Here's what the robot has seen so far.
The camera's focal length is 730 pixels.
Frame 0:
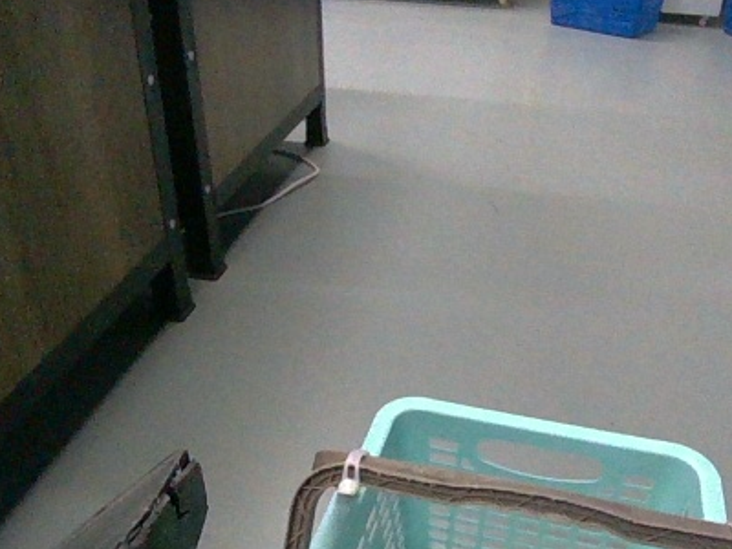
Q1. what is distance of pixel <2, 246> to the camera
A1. 28.7 in

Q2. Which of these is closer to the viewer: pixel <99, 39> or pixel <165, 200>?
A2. Pixel <99, 39>

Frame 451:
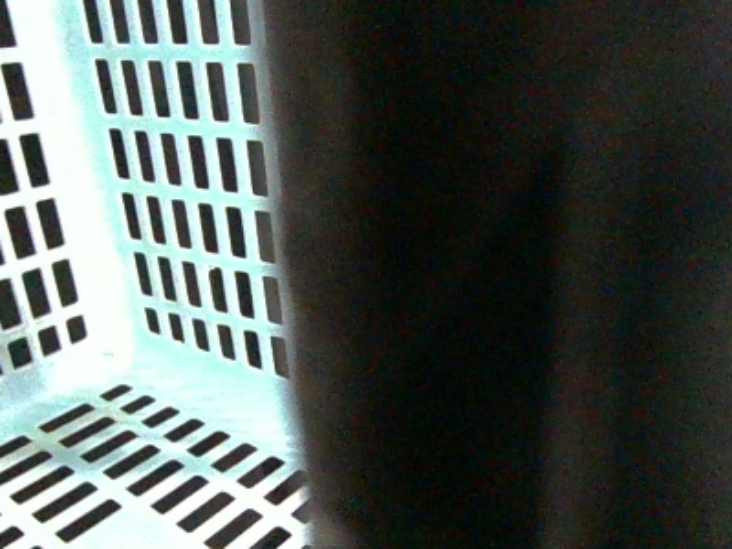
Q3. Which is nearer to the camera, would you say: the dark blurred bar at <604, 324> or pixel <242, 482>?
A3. The dark blurred bar at <604, 324>

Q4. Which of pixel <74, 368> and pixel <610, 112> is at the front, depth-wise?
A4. Pixel <610, 112>

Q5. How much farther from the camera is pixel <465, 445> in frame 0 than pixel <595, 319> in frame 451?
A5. 20.3 in

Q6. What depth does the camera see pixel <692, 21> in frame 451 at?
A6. 3.9 in

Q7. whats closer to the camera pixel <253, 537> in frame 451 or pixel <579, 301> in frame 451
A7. Pixel <579, 301> in frame 451

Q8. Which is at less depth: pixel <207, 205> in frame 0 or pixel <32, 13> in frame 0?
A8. Pixel <32, 13> in frame 0

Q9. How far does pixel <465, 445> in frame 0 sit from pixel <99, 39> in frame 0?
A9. 24.3 in

